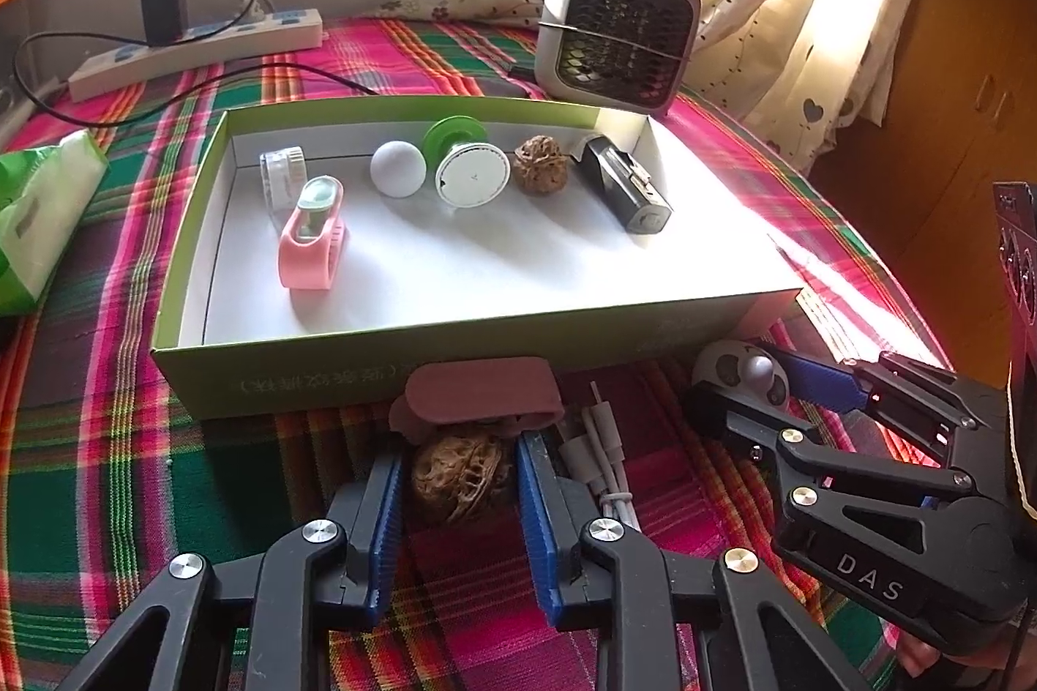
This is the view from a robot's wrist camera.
[request] Once the image is turned upside down by a half-turn rotation, is the power strip on the right or left of the brown walnut?
A: left
B: right
[reply] B
[request] Which direction word would guide someone correctly about where the power strip is relative to the green-and-white disc, left or right?
A: right
B: left
[reply] B
[request] Shifting the pink clip which way, left or right in the camera view, would widen the horizontal gap between it and the green-and-white disc?
A: left
B: right
[reply] A
[request] Of the statements the green-and-white disc is nearer or the brown walnut is nearer, regarding closeness to the lens, which one is an error?
A: the green-and-white disc is nearer
B: the brown walnut is nearer
[reply] A
[request] To get the power strip sharp after focusing on the pink clip, would the focus have to move closer in?
A: yes
B: no
[reply] B
